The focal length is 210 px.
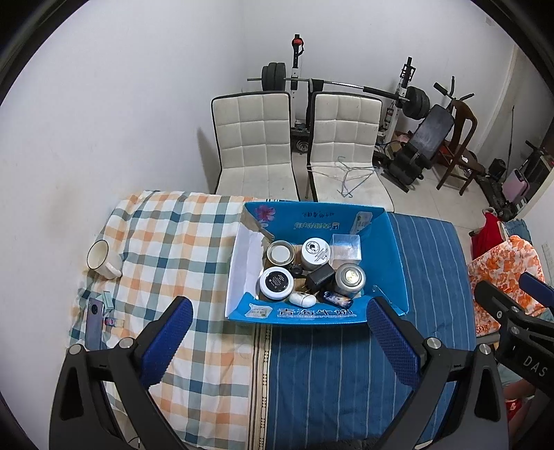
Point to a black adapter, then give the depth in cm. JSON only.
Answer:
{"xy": [320, 276], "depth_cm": 42.9}

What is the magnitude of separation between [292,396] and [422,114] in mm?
2130

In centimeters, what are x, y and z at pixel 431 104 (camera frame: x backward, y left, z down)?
(-151.2, -165.2, -141.8)

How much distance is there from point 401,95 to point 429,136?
0.46 metres

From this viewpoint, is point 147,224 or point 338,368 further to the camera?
point 147,224

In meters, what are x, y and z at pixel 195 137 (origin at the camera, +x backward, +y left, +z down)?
(-1.051, 0.472, -0.557)

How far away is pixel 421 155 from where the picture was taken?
1407 mm

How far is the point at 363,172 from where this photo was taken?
112.2 centimetres

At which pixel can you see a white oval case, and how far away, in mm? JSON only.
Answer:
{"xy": [302, 298], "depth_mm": 414}

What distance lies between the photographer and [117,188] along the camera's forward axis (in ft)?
1.83

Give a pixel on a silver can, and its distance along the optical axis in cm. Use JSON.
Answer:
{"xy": [350, 279], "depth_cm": 42.0}

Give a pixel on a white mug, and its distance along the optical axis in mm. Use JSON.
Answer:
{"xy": [100, 260], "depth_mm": 446}

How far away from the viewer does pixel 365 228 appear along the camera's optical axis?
0.49 m

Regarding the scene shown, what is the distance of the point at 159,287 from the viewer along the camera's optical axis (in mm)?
467

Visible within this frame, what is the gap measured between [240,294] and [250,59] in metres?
2.10

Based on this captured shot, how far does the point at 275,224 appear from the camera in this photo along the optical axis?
496mm

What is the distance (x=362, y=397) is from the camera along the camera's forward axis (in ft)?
1.08

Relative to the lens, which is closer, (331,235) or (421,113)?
(331,235)

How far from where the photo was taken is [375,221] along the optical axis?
1.530 feet

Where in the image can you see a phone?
(94, 322)

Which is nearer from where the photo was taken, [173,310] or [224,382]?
[173,310]

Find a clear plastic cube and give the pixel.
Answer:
[345,246]

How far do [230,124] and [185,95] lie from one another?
0.966ft
